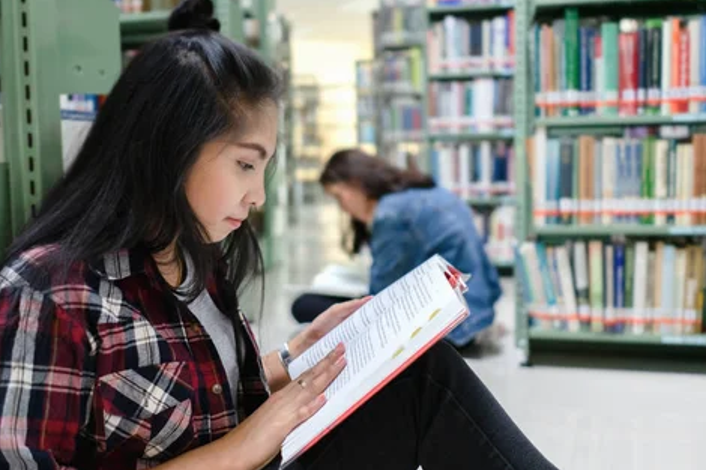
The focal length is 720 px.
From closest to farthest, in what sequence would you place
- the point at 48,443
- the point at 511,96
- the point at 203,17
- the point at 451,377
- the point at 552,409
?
the point at 48,443 → the point at 451,377 → the point at 203,17 → the point at 552,409 → the point at 511,96

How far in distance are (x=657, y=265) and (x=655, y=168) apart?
317 mm

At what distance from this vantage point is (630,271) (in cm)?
247

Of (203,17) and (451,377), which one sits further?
(203,17)

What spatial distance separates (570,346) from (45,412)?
241 centimetres

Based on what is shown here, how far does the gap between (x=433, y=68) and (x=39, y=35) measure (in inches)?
135

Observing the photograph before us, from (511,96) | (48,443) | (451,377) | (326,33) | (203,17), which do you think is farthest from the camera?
(326,33)

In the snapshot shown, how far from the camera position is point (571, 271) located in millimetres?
2522

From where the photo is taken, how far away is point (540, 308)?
2561 mm

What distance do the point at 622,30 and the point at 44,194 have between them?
2.01 m

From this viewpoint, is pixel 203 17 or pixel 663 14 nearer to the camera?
pixel 203 17

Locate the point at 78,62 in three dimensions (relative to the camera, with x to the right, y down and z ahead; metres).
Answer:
(-0.45, -0.28, 1.15)

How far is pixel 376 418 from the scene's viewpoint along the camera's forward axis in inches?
36.2

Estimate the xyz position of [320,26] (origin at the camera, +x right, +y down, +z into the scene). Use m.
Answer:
(-0.46, -2.96, 10.18)

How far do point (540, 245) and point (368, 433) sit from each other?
1.75m

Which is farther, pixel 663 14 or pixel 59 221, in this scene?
pixel 663 14

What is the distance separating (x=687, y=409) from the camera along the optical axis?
85.3 inches

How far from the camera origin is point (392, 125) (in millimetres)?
5341

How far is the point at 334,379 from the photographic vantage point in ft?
2.87

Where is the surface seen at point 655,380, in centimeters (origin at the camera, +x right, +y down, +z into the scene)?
(99, 47, 243)

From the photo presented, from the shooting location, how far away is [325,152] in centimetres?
1038

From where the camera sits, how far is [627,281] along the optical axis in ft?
8.15

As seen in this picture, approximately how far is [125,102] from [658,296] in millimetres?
2086
